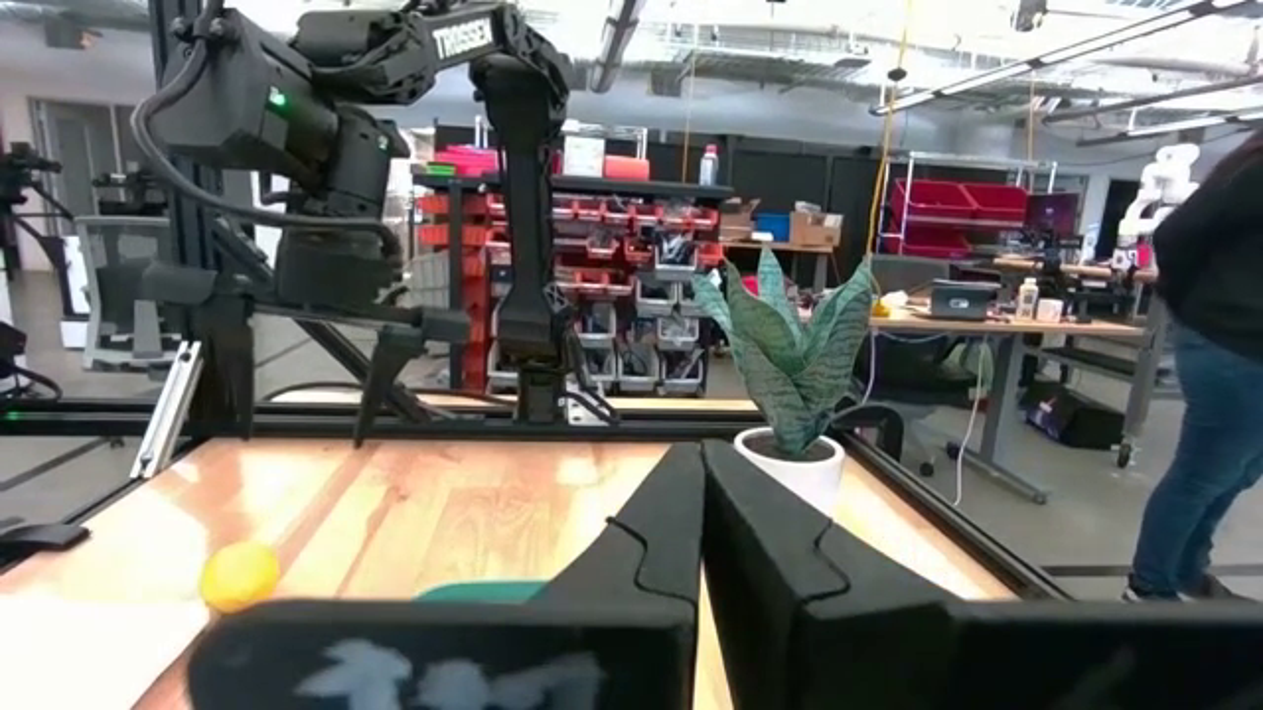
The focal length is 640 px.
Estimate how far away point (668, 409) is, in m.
0.837
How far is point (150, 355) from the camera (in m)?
2.724
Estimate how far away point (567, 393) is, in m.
0.767
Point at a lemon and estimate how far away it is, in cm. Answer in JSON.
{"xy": [243, 568], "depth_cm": 39.8}
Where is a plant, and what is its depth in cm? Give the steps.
Position in the image: (792, 355)
Opposite edges: (740, 370), (871, 297)
Span in pixels = sqrt((871 - 740)^2 + (370 - 297)^2) = 150 px
True span: about 11.4 cm
Distance = focal length * true span / span in pixels = 640 * 11.4 / 150 = 48.6 cm
